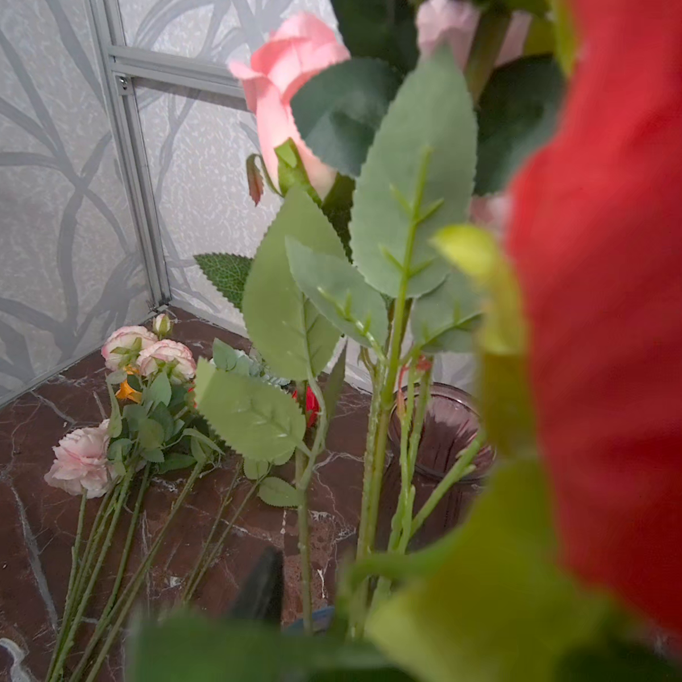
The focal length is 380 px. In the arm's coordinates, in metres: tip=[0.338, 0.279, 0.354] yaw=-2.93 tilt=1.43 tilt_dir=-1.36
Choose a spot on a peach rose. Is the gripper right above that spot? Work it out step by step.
Peach rose: at (302, 48)
Where the gripper would land: below the image
Gap right in the image: about -0.016 m
Gap up in the image: about 0.111 m
Image right, in the arm's axes = (cos(yaw), sin(yaw)) = (cos(-2.93), sin(-2.93)) = (-0.978, -0.210)
Image up, in the arm's axes = (-sin(yaw), cos(yaw)) = (0.210, -0.978)
Move = gap right * image right + gap up * image up = -0.016 * (-0.978, -0.210) + 0.111 * (0.210, -0.978) = (0.039, -0.105) m
Target = tip + move = (0.338, 0.279) + (0.039, -0.105) = (0.377, 0.174) m
Length of the move = sqrt(0.039^2 + (-0.105)^2) = 0.112 m
Lined up (within 0.02 m)? 0.112 >= 0.02, so no
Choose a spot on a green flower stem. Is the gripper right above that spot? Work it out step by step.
Green flower stem: at (123, 604)
Where the gripper would land: below the image
Gap right in the image: about -0.193 m
Gap up in the image: about 0.126 m
Image right, in the arm's axes = (cos(yaw), sin(yaw)) = (cos(-2.93), sin(-2.93)) = (-0.978, -0.210)
Image up, in the arm's axes = (-sin(yaw), cos(yaw)) = (0.210, -0.978)
Move = gap right * image right + gap up * image up = -0.193 * (-0.978, -0.210) + 0.126 * (0.210, -0.978) = (0.215, -0.083) m
Target = tip + move = (0.338, 0.279) + (0.215, -0.083) = (0.553, 0.196) m
Length of the move = sqrt(0.215^2 + (-0.083)^2) = 0.230 m
Lined up (within 0.02 m)? 0.230 >= 0.02, so no
